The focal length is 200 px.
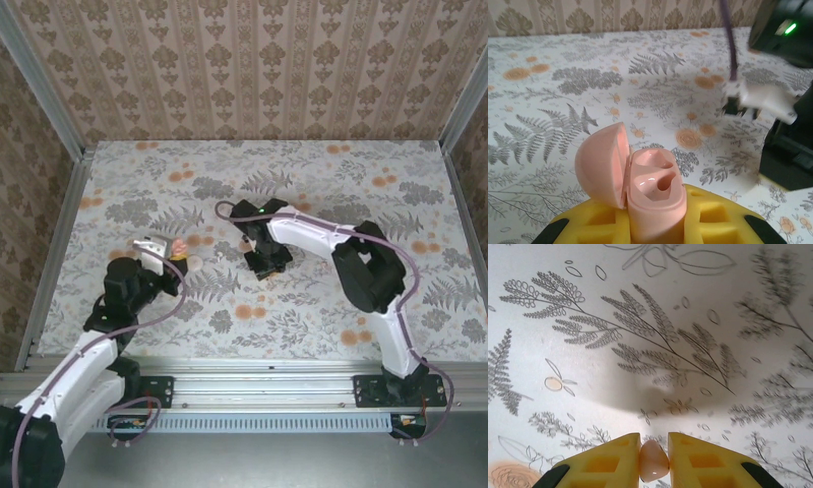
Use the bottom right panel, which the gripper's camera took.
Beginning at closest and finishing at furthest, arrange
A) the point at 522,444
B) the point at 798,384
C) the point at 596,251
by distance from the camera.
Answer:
the point at 596,251
the point at 798,384
the point at 522,444

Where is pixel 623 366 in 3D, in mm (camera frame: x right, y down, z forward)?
(-14, 0, 93)

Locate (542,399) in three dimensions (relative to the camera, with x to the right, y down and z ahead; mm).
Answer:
(-57, 18, 102)

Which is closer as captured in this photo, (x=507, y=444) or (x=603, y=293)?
(x=603, y=293)

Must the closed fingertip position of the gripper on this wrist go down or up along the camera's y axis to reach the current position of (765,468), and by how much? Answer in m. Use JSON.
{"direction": "down", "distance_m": 0.029}

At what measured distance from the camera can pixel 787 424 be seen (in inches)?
4.20

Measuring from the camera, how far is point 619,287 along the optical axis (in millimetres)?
77

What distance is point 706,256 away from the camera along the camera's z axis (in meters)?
0.07

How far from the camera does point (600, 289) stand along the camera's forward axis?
78 millimetres

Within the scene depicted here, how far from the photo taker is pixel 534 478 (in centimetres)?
13.2

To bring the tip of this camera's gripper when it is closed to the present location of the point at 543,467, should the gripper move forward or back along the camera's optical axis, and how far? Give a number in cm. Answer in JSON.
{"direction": "forward", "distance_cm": 3.4}

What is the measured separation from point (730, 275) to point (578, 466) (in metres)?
0.09

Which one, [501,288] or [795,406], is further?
[795,406]

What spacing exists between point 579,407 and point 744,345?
8.6 cm

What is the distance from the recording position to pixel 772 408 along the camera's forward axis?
10.2 centimetres

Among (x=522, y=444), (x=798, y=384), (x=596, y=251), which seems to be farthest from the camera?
(x=522, y=444)

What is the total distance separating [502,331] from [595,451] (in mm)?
66

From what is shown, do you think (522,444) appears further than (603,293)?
Yes

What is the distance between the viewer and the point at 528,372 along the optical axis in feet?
0.31

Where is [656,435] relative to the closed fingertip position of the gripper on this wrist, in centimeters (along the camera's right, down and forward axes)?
(0.2, 0.4, 1.9)

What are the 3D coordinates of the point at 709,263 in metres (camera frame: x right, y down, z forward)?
(0.021, -0.038, 0.073)

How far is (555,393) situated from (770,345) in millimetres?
105

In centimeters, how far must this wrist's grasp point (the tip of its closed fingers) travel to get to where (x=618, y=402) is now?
2.6

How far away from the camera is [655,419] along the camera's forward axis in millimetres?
107

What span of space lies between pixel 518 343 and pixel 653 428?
0.258 feet

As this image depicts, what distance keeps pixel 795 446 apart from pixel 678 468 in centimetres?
9.3

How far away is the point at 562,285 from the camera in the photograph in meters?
0.08
